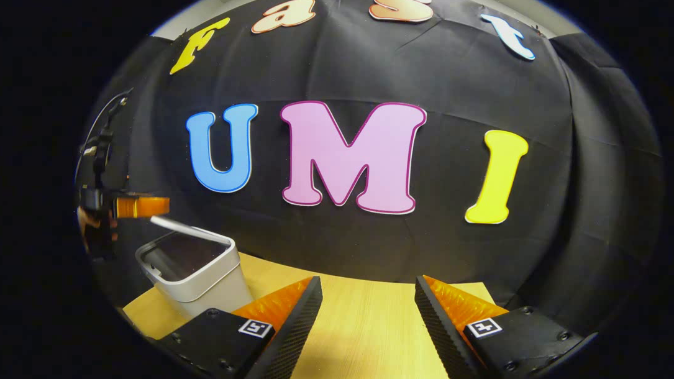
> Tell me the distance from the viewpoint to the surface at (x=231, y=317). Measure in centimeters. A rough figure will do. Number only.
7
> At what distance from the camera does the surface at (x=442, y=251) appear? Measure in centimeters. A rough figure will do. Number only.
49
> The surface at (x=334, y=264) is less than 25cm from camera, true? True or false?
False
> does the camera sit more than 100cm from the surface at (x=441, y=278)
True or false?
False
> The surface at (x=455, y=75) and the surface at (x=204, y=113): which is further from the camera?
surface at (x=204, y=113)
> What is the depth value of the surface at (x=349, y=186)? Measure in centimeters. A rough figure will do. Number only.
47
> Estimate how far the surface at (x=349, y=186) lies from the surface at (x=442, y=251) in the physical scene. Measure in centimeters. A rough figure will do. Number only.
34
